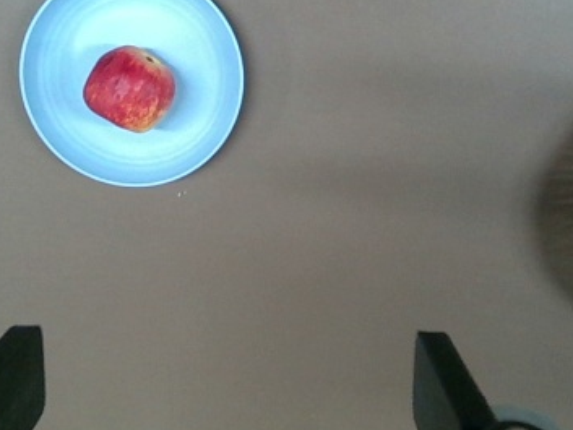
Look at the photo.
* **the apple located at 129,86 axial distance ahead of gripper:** 0.36 m
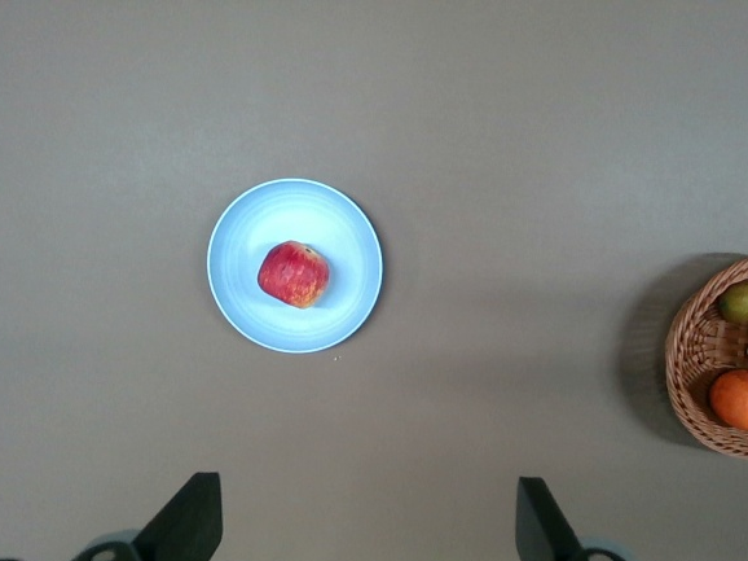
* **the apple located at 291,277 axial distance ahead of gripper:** 0.37 m
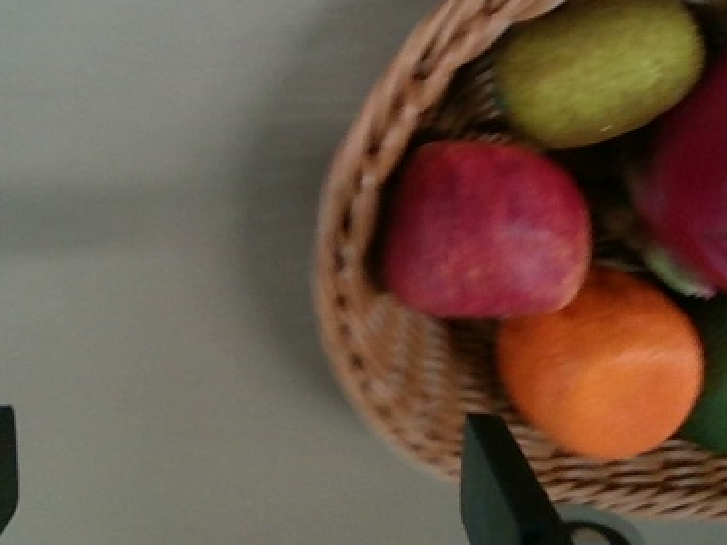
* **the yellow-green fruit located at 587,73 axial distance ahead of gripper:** 0.08 m
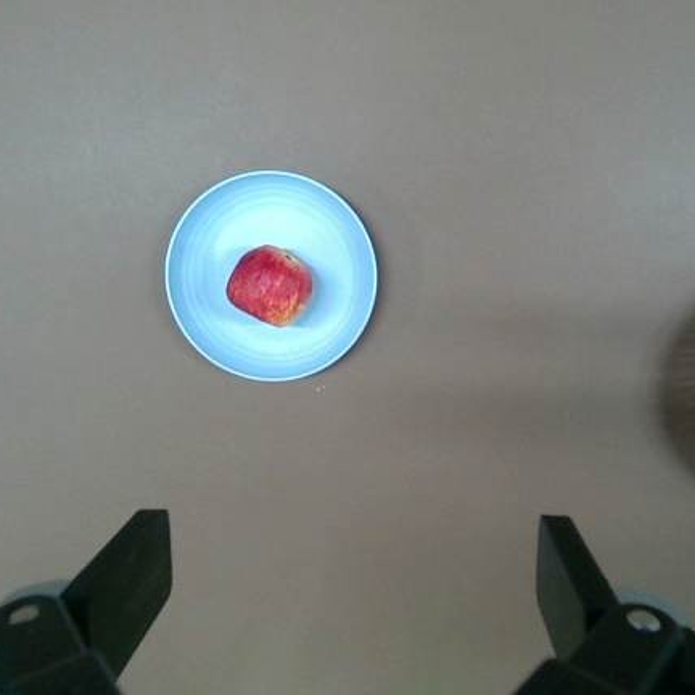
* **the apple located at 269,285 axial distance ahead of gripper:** 0.38 m
